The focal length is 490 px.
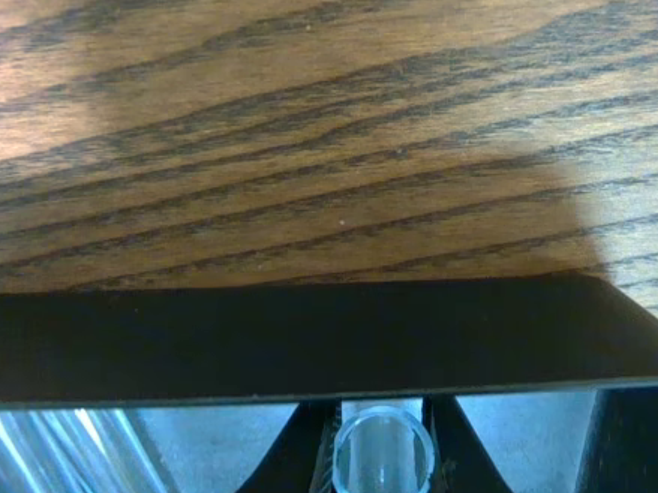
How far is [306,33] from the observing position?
0.297ft

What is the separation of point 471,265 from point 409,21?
0.05 metres

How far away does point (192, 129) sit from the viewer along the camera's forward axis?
100mm

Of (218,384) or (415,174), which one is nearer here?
(218,384)

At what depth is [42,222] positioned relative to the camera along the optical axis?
11.2 centimetres

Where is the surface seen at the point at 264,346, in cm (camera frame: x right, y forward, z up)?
(-1.0, 8.2, -1.7)

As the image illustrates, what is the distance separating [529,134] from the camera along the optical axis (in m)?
0.09

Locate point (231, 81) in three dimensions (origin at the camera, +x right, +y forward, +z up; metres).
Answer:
(-0.018, 0.095, 0.031)

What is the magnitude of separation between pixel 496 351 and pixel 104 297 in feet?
0.28

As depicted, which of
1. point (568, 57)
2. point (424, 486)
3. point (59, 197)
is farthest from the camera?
point (59, 197)

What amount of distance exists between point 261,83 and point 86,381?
0.06 m

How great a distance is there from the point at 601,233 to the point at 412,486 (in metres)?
0.07

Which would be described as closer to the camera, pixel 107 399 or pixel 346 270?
pixel 107 399

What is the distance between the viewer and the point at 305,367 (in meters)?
0.07

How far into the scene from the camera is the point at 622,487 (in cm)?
11.2

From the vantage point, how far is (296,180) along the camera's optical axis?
0.10m

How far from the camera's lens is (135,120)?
10.0cm

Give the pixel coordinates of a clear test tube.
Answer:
(384, 468)
